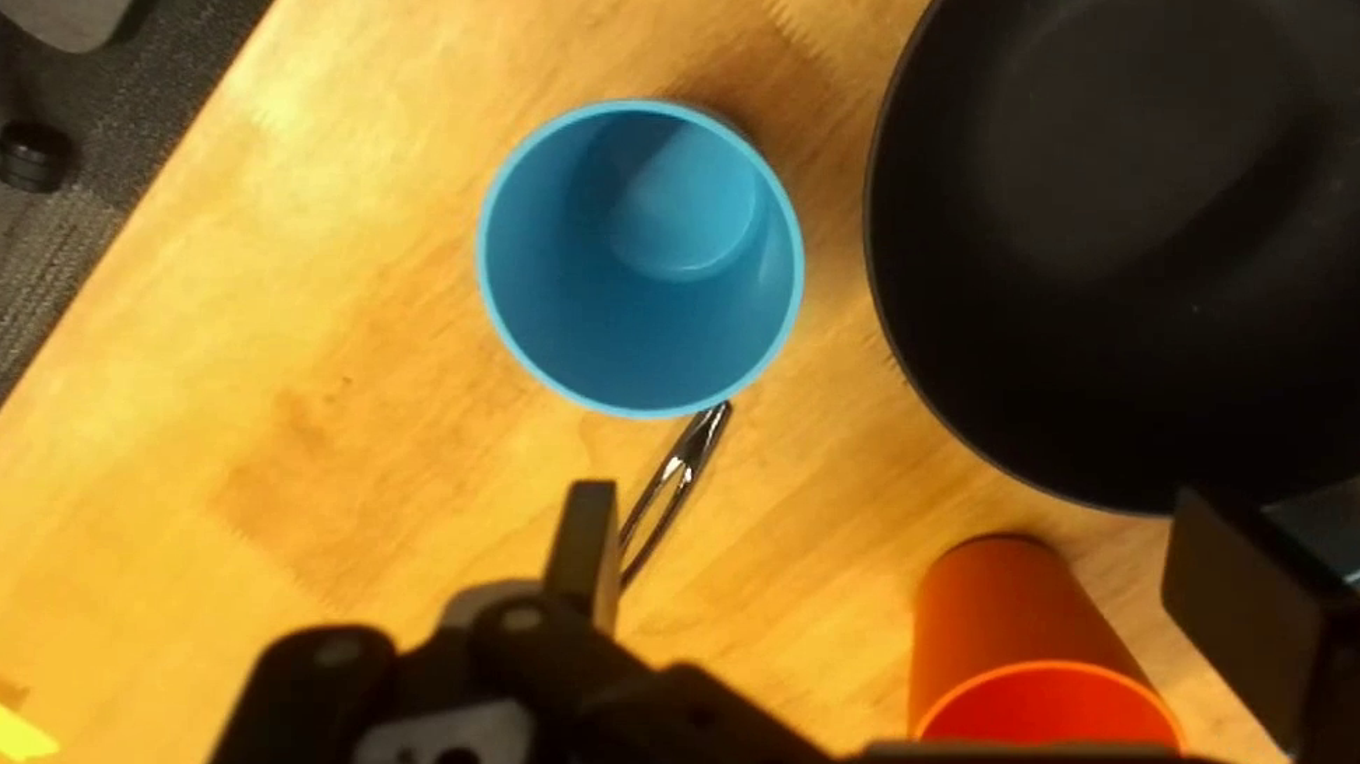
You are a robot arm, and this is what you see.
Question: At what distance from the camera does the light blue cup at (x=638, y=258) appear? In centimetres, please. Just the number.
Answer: 32.5

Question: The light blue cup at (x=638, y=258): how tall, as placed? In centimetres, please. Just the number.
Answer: 7.8

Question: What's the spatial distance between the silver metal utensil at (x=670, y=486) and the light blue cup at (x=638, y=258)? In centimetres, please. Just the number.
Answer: 8.2

